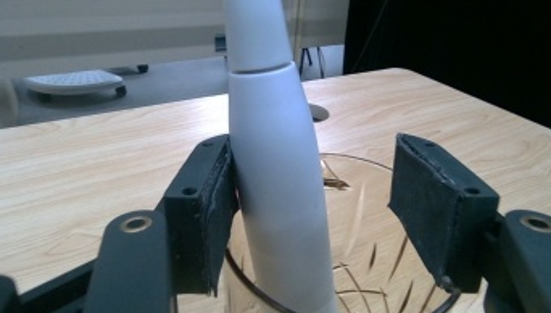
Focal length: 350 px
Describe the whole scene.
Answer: A smooth pale object stands upright between two dark gripper jaws, with a clear, amber-tinted glass container around its lower part. They are on a light wood-grain table. Behind the table are a grey floor, a pale panel and a dark area on the right.
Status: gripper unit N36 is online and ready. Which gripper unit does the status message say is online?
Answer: The status message says gripper unit N36 is online.
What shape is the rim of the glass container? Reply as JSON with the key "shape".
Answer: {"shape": "round"}
I'm checking: the white tapered handle at [279, 191] further than 2 inches from the camera?
Answer: yes
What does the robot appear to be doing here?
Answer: Placing or lifting an object at a glass
